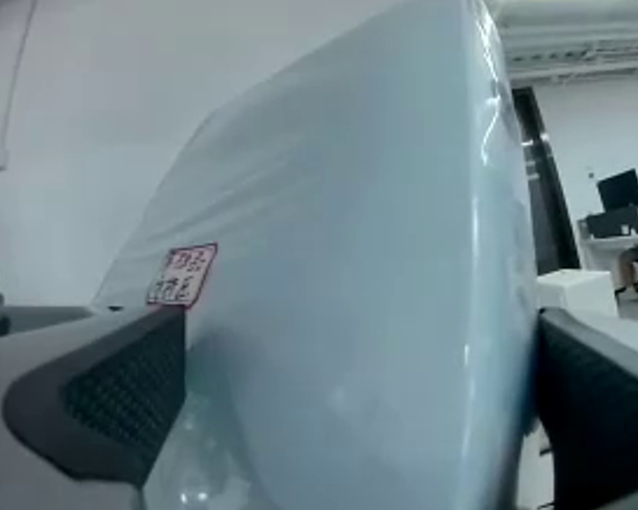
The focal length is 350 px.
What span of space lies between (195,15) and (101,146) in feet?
2.019

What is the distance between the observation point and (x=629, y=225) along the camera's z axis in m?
2.523

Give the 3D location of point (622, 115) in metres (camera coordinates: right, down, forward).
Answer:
(3.815, -1.482, 3.219)

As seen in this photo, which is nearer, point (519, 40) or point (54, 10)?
point (54, 10)

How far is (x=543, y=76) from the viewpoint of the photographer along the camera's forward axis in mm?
3155

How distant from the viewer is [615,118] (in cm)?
323.9

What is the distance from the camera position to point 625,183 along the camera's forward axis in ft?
8.300

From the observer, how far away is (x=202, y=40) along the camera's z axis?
1121 millimetres

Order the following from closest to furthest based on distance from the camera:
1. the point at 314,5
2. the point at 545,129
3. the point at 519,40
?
the point at 314,5
the point at 519,40
the point at 545,129

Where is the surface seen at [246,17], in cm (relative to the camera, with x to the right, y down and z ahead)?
(-29.8, -86.0, 110.4)

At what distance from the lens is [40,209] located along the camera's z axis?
1.190 metres

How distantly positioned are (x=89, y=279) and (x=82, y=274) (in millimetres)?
34

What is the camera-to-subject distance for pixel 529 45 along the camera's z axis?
8.985ft

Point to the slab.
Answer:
[340, 321]

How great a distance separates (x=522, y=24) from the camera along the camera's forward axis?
231.6 centimetres

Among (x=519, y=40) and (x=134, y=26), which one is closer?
(x=134, y=26)

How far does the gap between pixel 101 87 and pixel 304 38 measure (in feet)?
2.706

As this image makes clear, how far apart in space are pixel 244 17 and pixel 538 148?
12.376 ft
